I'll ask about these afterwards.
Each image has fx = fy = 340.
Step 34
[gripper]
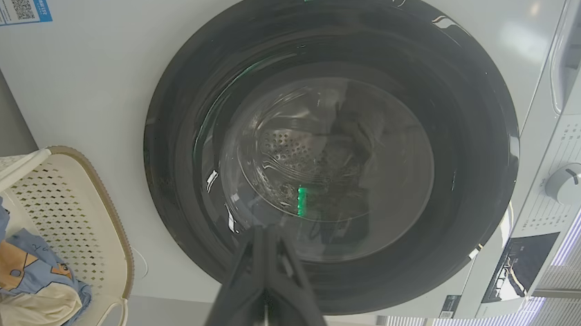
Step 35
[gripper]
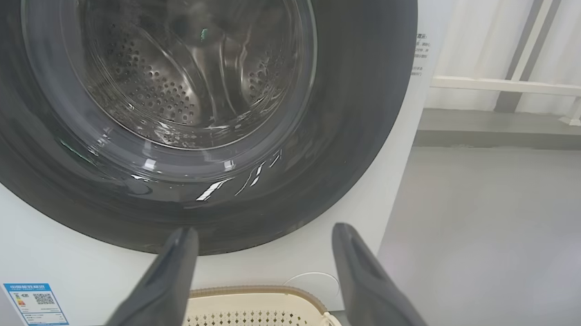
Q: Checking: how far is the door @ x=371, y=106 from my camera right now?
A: It's 36.8 centimeters away.
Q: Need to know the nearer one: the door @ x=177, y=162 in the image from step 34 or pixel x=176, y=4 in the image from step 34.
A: I'd say pixel x=176, y=4 in the image from step 34.
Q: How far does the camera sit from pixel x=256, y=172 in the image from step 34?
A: The depth is 52.5 centimeters.
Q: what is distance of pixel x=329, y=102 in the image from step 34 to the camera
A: That's 44.2 centimeters.
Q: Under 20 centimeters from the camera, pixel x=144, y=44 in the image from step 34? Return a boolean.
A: false
